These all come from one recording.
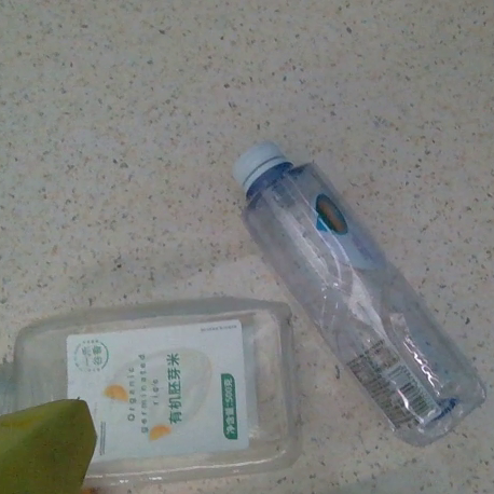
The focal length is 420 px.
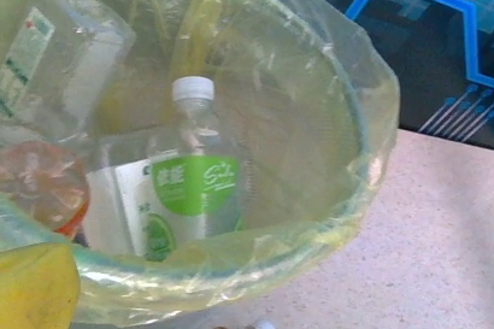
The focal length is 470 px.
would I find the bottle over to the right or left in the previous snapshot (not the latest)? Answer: right
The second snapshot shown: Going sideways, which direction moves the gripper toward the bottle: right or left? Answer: left
